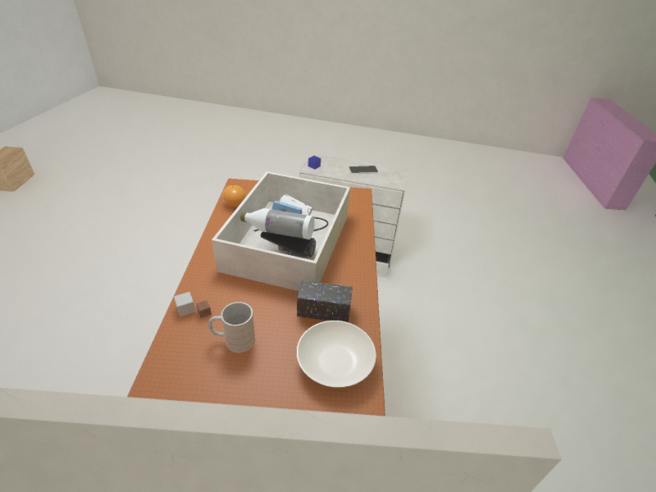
What is the depth value of the bottle at x=280, y=222?
46.1 inches
How far would I have to move to get from the mug at x=236, y=334 to the bottle at x=280, y=222 in a straight line?
14.1 inches
How do the point at x=289, y=245 and the box at x=324, y=301 compare, which is closer to the camera?
the box at x=324, y=301
